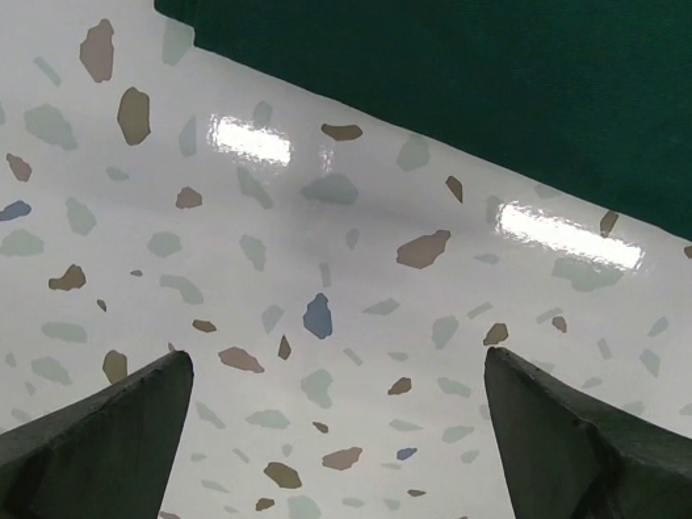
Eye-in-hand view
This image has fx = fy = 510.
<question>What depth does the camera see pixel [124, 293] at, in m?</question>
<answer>0.223m</answer>
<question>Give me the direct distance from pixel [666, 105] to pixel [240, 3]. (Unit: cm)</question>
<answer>13.8cm</answer>
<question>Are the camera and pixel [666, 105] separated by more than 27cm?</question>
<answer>no</answer>
